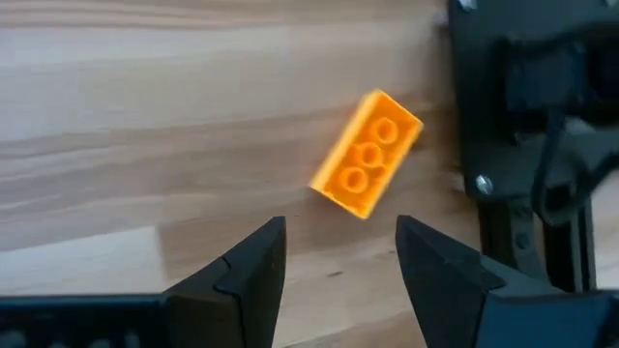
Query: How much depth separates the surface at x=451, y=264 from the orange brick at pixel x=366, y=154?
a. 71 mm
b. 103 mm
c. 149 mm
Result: b.
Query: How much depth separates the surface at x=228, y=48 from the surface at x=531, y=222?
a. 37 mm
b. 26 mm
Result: b.
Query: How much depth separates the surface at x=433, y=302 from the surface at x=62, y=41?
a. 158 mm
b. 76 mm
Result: b.
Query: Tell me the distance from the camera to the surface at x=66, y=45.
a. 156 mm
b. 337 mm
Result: a.
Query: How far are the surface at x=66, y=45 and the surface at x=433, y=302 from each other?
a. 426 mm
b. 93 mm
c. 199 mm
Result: c.
